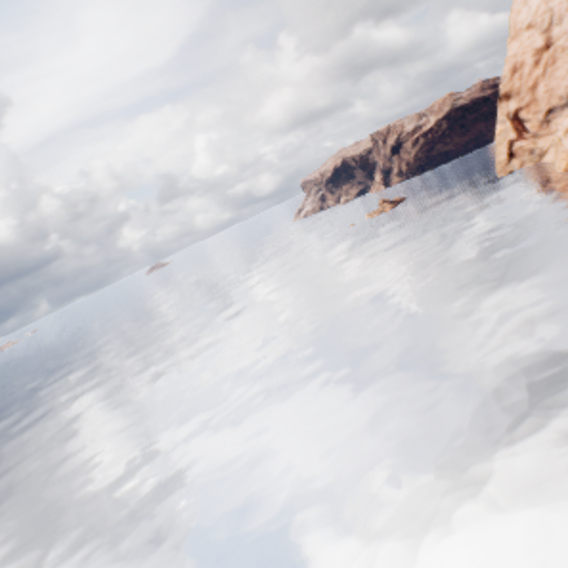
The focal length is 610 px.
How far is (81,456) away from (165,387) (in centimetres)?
1133

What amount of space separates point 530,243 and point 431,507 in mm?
31729

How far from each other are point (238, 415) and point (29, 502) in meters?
17.8

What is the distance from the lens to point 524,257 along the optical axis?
1848 inches

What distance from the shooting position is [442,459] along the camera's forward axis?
2652 cm

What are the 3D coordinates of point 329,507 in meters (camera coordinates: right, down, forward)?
(2.01, 9.25, 27.54)

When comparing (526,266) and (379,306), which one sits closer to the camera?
(526,266)

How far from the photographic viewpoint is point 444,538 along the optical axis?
22.1 meters

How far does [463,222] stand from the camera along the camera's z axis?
232ft

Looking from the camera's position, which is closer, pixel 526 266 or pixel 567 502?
pixel 567 502

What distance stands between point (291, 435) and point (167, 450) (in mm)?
12143

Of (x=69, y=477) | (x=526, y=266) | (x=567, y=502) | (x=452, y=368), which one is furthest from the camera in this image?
(x=69, y=477)

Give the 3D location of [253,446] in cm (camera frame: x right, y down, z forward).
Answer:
(-173, 929, 3799)

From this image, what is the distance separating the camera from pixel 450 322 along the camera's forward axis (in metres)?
41.5

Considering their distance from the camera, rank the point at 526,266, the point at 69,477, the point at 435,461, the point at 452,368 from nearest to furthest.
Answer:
1. the point at 435,461
2. the point at 452,368
3. the point at 526,266
4. the point at 69,477

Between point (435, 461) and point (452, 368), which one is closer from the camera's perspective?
point (435, 461)

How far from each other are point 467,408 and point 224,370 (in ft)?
107

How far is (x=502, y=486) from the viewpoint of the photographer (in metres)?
23.0

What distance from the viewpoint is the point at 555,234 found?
4869 centimetres

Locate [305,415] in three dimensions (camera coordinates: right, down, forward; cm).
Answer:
(135, 771, 3861)

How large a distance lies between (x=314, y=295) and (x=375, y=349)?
28262 mm

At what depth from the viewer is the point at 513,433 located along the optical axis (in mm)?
25737

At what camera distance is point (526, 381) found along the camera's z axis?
2907 cm
